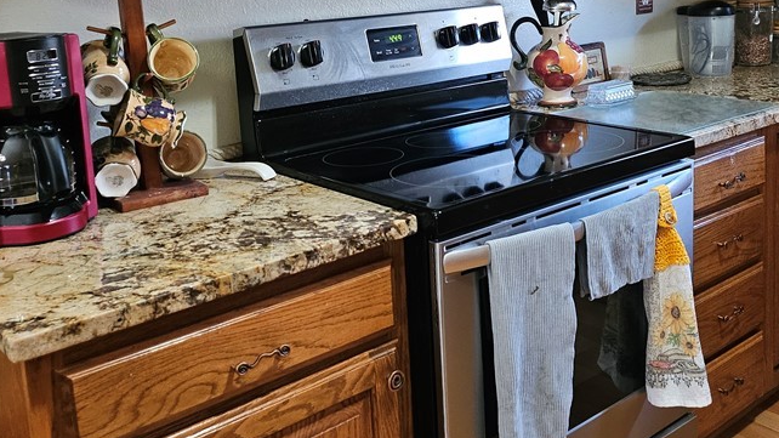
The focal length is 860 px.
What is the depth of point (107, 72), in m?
1.546
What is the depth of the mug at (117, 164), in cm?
161.7
